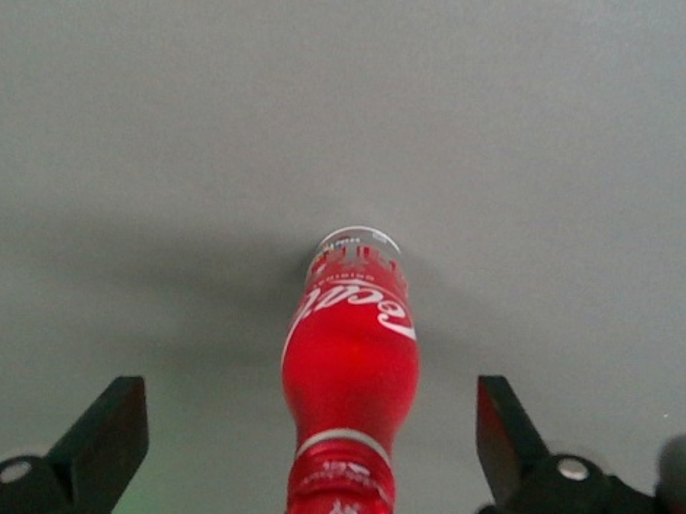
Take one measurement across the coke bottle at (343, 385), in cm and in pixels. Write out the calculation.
Actual size ≈ 4.1 cm
Opposite edges: (284, 385), (415, 385)
Size in the image = 415 − 284 = 131 px
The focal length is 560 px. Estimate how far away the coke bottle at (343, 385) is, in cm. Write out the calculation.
Depth = focal length × actual size ÷ size in the image = 560 × 4.1 ÷ 131 = 17.5 cm
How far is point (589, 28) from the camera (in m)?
0.291
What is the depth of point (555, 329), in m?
0.328
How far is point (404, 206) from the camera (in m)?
0.314
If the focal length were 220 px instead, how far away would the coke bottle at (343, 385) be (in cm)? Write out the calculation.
Depth = focal length × actual size ÷ size in the image = 220 × 4.1 ÷ 131 = 6.9 cm
